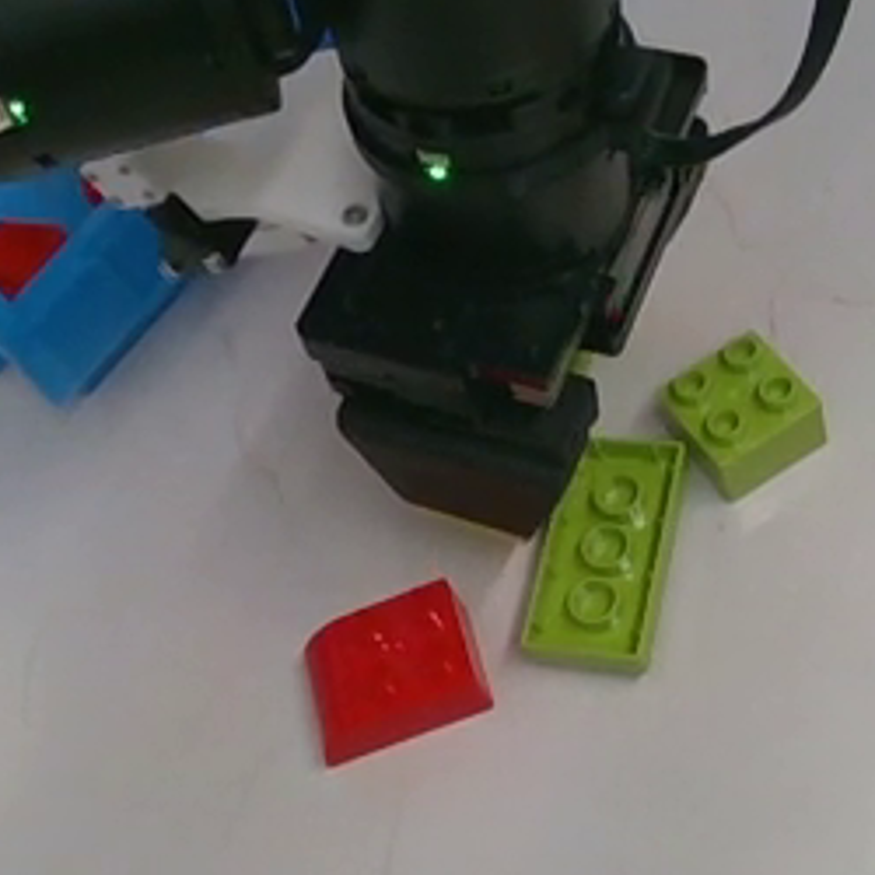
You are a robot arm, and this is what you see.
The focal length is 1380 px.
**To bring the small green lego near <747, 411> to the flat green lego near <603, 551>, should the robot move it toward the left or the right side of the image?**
Left

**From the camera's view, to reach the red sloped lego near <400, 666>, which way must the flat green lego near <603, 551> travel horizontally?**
Left

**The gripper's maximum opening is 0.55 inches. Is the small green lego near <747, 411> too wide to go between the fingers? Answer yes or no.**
Yes

